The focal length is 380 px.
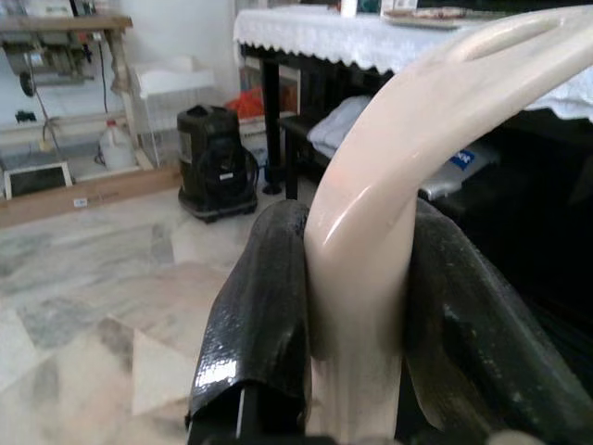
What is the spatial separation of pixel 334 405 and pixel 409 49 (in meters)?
0.876

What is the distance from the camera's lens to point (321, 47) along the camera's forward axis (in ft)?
3.388

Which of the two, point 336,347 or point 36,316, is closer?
point 336,347

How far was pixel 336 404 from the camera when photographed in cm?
8.3

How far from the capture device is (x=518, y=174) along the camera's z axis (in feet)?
2.688

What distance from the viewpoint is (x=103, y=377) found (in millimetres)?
907

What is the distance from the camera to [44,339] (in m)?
0.992

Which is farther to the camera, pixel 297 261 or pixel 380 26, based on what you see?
pixel 380 26

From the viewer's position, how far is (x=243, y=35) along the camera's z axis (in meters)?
1.337

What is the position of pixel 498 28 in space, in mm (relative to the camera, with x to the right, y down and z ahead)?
(37, -34, 67)

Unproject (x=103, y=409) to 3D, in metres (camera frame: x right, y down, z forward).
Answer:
(-0.441, 0.438, 0.848)

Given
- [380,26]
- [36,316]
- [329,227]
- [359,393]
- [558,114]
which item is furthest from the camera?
[36,316]

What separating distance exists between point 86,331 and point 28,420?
0.234m

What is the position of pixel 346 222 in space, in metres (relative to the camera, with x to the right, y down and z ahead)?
(0.008, 0.001, 0.058)

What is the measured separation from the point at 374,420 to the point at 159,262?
126.9 cm

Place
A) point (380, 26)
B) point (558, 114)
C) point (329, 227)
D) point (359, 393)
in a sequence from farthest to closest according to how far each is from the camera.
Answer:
point (380, 26) → point (558, 114) → point (359, 393) → point (329, 227)

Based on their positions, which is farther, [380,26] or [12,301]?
[12,301]

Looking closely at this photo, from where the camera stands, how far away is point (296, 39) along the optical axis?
1.111m

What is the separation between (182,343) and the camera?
98.9 cm

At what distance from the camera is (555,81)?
6.7 centimetres

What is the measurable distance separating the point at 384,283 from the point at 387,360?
2.1 cm

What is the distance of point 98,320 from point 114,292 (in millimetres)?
110

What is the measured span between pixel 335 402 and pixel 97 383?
101.2cm
